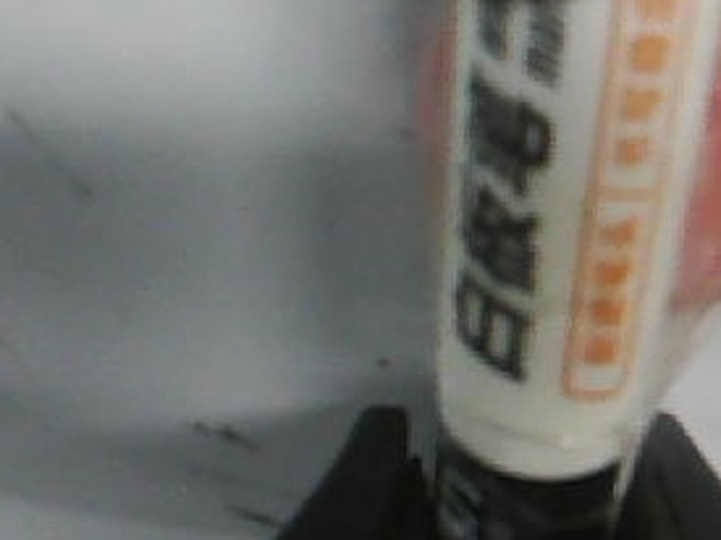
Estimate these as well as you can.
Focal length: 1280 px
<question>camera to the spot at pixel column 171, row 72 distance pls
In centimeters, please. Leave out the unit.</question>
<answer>11.2</answer>
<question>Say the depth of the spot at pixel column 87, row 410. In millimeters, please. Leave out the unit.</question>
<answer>141</answer>
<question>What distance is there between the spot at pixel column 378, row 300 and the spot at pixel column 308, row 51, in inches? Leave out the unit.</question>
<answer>1.0</answer>
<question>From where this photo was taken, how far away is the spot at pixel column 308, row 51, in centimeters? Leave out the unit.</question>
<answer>10.7</answer>
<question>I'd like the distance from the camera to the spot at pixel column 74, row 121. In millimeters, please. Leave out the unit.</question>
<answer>118</answer>
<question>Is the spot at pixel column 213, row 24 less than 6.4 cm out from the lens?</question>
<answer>Nope</answer>
